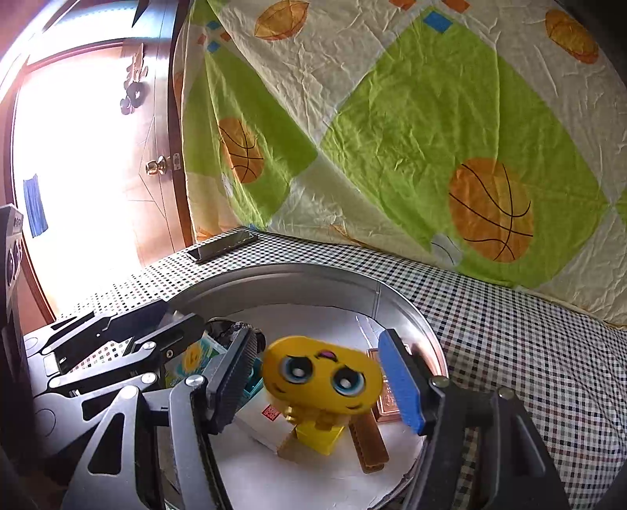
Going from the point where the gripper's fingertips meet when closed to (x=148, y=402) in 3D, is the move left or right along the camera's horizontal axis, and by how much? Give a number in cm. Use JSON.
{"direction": "left", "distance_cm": 6.1}

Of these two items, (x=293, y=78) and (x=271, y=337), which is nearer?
(x=271, y=337)

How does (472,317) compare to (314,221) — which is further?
(314,221)

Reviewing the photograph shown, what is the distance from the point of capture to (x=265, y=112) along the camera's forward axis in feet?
1.376

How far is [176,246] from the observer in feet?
2.528

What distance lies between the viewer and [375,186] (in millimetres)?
385

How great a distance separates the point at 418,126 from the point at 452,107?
0.207 ft

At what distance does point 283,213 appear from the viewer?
50.5 cm

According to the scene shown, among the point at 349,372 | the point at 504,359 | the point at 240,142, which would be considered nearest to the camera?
the point at 349,372

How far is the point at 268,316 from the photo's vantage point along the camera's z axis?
0.946 feet

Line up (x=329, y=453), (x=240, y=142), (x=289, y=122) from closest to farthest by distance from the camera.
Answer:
(x=329, y=453) < (x=289, y=122) < (x=240, y=142)

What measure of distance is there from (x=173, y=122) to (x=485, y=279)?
0.888 m

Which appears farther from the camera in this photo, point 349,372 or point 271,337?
point 271,337

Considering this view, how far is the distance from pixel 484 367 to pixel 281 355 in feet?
0.777

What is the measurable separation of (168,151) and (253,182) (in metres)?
0.370

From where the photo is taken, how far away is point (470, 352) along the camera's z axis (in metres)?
0.229

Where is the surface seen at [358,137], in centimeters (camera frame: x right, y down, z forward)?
(6.9, -21.6, 34.8)

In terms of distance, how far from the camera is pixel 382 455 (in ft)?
0.390

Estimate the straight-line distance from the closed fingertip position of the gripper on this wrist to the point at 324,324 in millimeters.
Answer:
149

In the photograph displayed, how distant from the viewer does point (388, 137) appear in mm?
323

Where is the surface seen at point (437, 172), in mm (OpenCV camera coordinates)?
(183, -146, 308)

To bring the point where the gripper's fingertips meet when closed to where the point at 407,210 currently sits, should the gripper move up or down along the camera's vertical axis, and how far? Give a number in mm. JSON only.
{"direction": "up", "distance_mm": 137}

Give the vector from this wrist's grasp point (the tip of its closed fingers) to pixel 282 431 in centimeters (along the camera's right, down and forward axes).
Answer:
(-2.5, 7.6, 1.1)

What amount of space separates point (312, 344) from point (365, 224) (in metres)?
0.364

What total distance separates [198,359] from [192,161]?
0.597 metres

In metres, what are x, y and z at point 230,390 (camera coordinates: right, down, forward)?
(-0.031, 0.044, 0.076)

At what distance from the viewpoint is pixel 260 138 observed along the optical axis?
44.9cm
